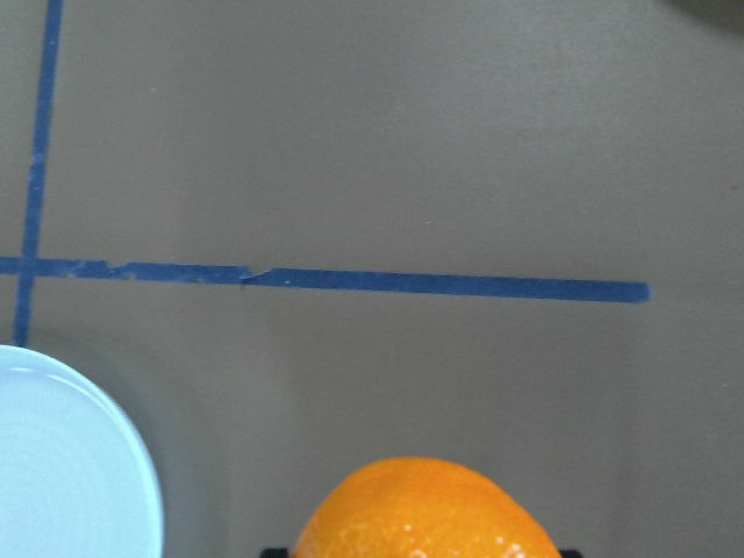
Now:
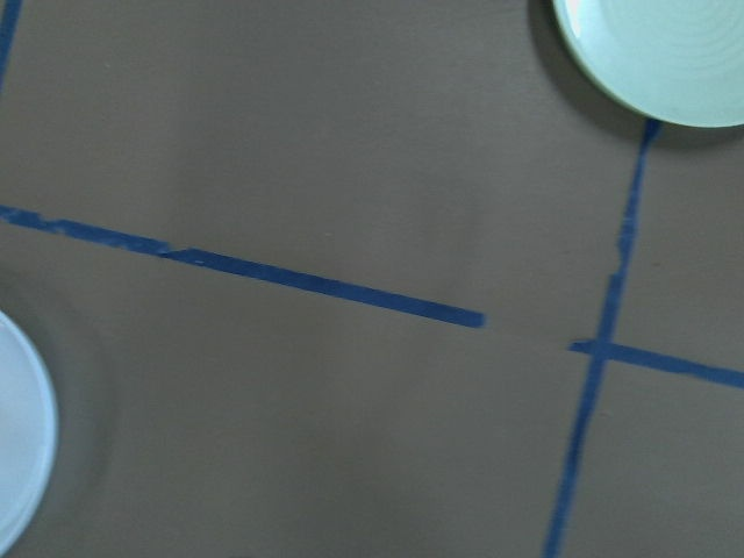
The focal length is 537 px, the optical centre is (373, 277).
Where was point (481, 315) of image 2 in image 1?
[644, 285]
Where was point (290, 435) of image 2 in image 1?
hidden
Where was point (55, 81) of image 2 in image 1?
[105, 118]
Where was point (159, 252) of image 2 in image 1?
[241, 279]
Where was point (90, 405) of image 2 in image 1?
[188, 470]
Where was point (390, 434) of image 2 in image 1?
[553, 453]
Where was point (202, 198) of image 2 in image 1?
[279, 210]
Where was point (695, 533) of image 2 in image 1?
out of view
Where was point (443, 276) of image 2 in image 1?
[579, 245]
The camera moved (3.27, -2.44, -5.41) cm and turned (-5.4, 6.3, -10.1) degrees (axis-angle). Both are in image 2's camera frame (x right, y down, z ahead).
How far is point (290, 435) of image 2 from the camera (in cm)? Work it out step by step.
Same point in image 1: hidden, so can't triangulate
Depth by eye ≈ 32.3 cm
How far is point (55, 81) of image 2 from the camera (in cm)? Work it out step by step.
Same point in image 1: (105, 118)
Lens distortion: small
Without the rotation = (105, 118) rotated by (5.4, -6.3, 10.1) degrees = (55, -6)
Parallax in y = -6 − 81 = -87 px
Pixels from centre = -6 − 277 = -283 px
Depth = (focal length × move down − pixels from centre × move ahead) ÷ parallax = (537 × (-2.44) − (-283) × (-5.41)) ÷ (-87) = (-1310.28 − 1531.03) ÷ (-87) = -2841.31 ÷ (-87) = 32.7 cm
